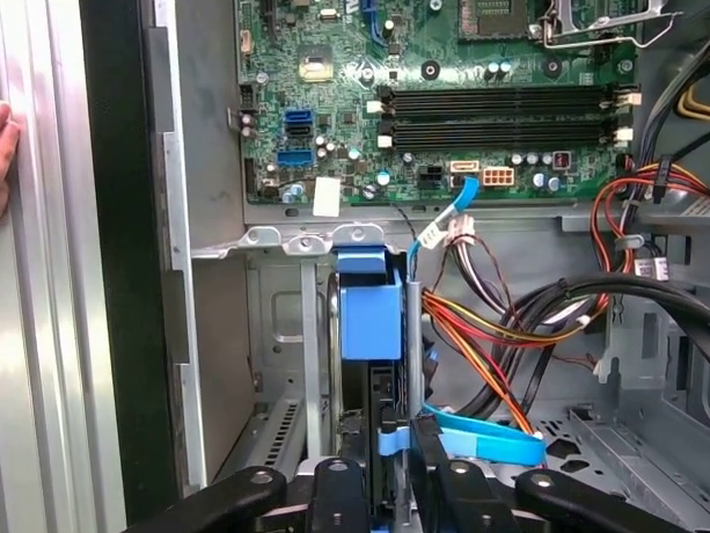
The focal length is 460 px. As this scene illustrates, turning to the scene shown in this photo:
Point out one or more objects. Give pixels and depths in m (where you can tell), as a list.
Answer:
- disk (370, 315): 0.164 m
- motherboard (445, 89): 0.287 m
- light blue flat cable (480, 443)

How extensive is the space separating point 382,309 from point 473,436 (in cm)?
5.6

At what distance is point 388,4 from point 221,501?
11.51 inches

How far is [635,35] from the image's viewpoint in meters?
0.276

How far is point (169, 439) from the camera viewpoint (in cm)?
15.4

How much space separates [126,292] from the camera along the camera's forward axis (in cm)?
14.9

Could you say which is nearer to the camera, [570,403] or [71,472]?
[570,403]

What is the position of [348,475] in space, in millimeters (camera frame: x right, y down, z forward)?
(-2, 49, 108)

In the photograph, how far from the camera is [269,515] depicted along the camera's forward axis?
10.0cm

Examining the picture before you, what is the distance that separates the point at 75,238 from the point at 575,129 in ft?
1.142

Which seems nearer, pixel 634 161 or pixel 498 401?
pixel 498 401

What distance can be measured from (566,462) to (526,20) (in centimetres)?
26.9

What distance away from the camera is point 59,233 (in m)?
0.326

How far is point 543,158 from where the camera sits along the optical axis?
28.6 cm

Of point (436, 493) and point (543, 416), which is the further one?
point (543, 416)

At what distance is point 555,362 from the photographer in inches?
12.70

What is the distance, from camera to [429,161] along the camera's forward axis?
29.5 centimetres

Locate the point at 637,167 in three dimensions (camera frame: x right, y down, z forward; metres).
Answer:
(0.179, -0.063, 0.289)
